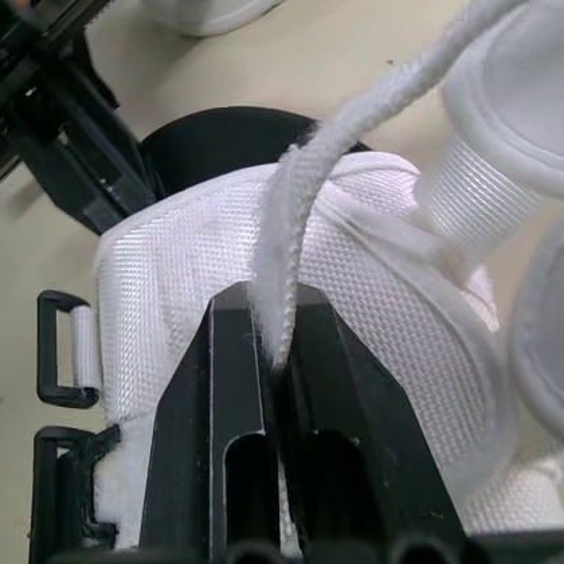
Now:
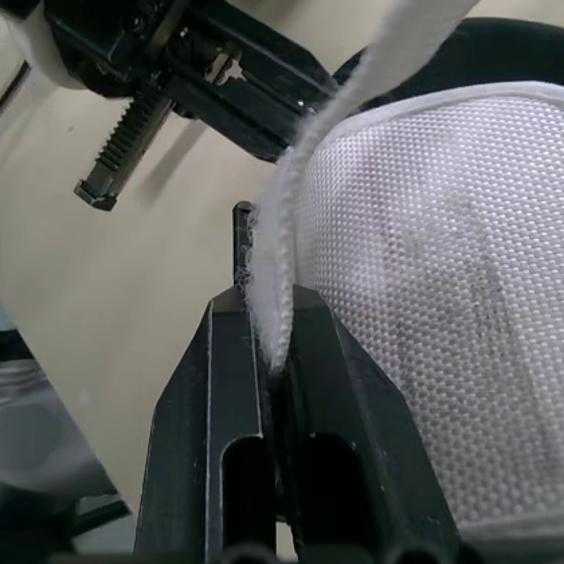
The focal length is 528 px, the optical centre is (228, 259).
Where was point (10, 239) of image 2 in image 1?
out of view
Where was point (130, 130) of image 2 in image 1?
out of view
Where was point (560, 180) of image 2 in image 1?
hidden
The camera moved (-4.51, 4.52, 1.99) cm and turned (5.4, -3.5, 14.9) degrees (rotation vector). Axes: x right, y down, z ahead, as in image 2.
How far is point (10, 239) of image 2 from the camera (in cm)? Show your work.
Same point in image 1: out of view, so can't triangulate
Estimated depth ≈ 26.3 cm
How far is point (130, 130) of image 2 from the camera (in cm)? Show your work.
Same point in image 1: out of view, so can't triangulate
Estimated depth ≈ 16.1 cm
